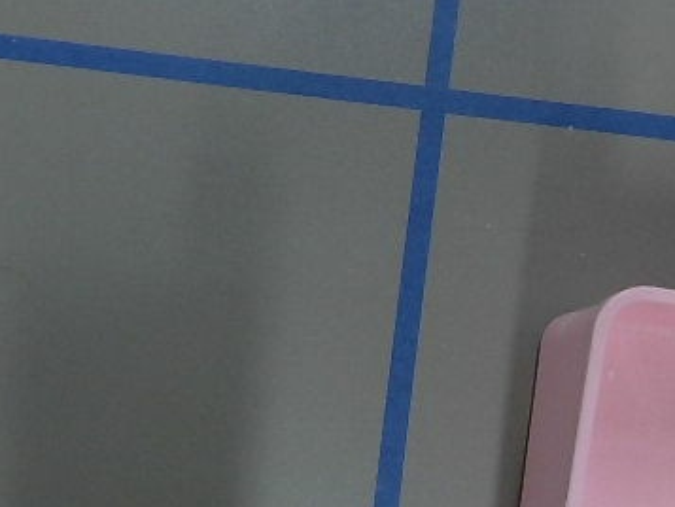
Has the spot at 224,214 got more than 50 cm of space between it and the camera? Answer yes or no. No
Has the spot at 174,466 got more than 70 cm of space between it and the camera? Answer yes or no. No
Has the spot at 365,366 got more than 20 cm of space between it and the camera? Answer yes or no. Yes
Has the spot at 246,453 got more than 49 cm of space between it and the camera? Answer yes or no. No
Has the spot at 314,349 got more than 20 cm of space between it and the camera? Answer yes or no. Yes
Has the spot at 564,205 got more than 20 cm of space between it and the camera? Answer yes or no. Yes
